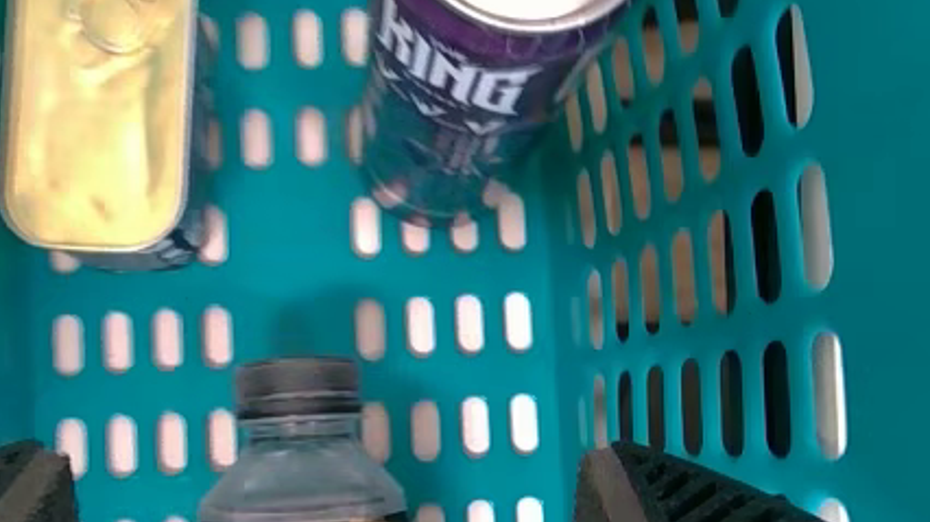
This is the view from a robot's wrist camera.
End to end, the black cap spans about 1.5 inches.
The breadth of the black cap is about 0.7 inches.
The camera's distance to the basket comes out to 7.1 inches.
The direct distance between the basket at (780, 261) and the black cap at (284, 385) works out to 5.4 inches.
